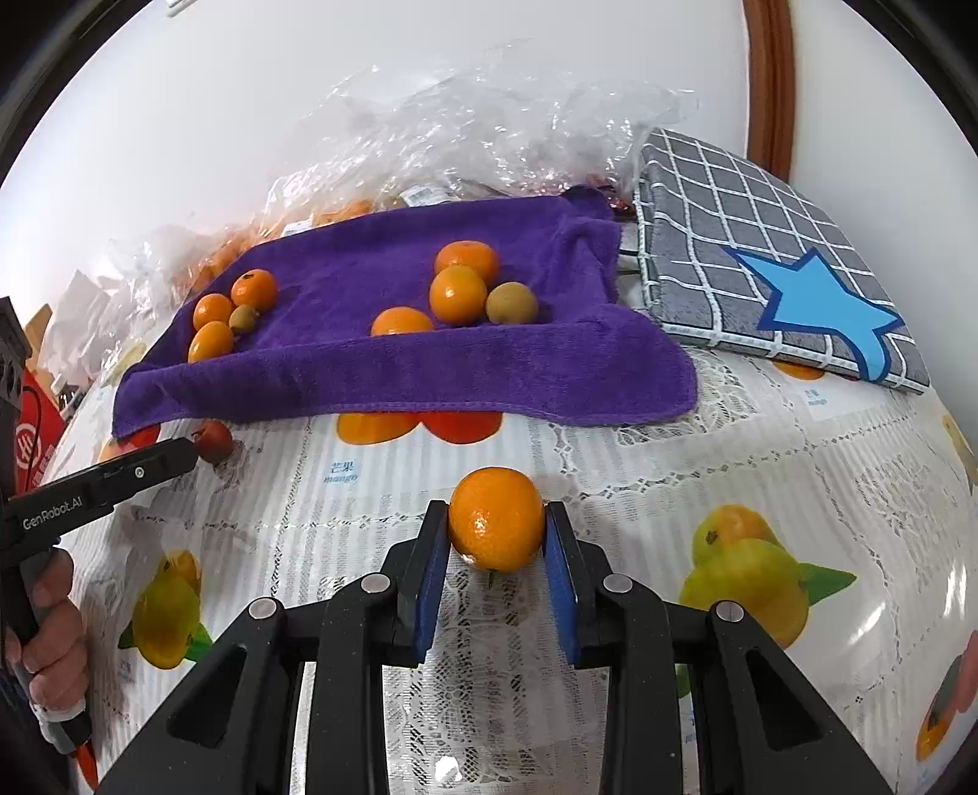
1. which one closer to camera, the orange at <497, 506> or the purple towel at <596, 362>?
The orange
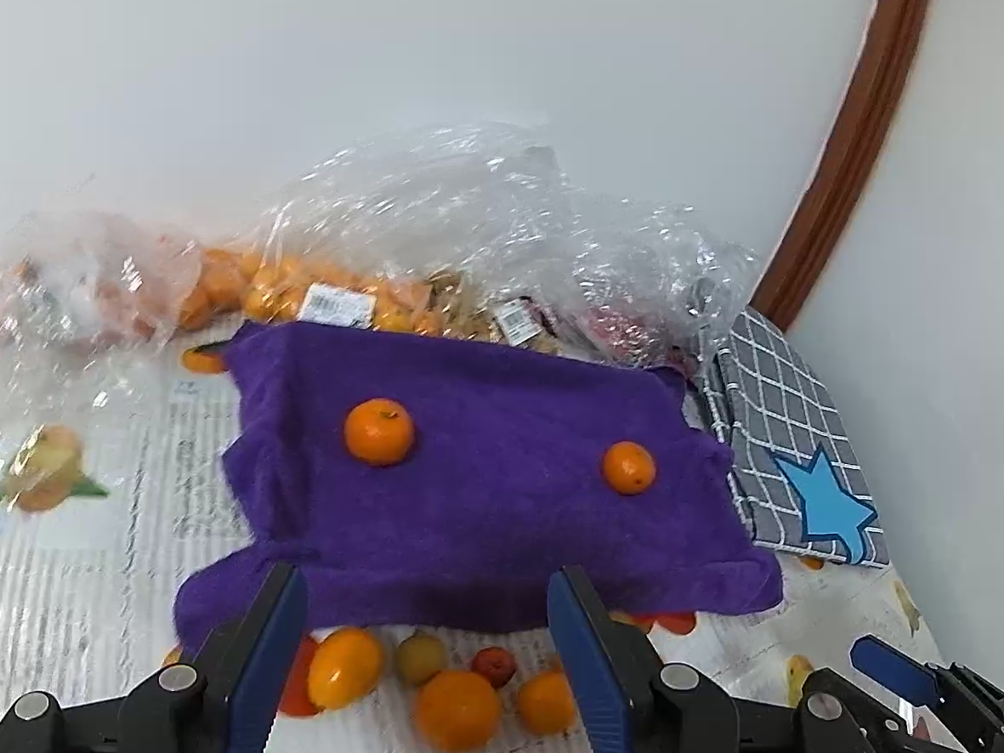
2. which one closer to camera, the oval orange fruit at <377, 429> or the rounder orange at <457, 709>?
The rounder orange
